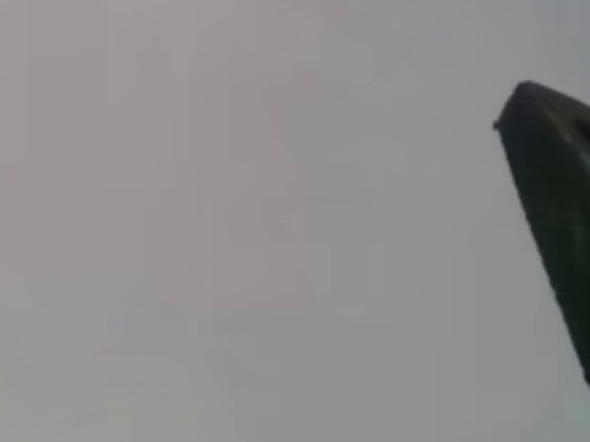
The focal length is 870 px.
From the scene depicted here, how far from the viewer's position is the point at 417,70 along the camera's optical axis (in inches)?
16.07

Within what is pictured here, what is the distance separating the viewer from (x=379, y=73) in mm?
402

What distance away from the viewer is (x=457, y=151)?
0.372 metres

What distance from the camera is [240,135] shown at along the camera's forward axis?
0.355 metres

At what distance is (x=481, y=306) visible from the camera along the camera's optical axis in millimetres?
314

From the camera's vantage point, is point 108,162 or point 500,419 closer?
point 500,419

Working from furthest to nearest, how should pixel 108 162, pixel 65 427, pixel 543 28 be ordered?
pixel 543 28, pixel 108 162, pixel 65 427

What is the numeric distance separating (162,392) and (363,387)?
0.202 ft

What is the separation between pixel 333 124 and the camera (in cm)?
37.1

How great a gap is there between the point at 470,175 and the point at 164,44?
143 millimetres

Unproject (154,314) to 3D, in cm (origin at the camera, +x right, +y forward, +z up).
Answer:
(-4.6, 28.5, -3.1)

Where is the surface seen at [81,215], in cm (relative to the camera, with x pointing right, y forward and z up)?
(-7.7, 30.9, 0.2)

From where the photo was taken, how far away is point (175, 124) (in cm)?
35.4

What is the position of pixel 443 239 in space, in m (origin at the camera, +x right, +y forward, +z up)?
(0.051, 0.334, -0.006)

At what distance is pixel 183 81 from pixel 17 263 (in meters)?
0.124

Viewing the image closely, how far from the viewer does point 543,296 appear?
0.323 meters

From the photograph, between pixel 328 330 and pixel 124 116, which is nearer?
pixel 328 330

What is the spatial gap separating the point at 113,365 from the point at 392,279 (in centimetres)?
10.3

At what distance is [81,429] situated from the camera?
0.250 metres

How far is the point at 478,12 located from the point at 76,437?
0.997ft

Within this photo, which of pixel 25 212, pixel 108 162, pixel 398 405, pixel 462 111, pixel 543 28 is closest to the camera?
pixel 398 405

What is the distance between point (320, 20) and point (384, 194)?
12.0cm

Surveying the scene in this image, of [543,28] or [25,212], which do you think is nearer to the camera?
[25,212]
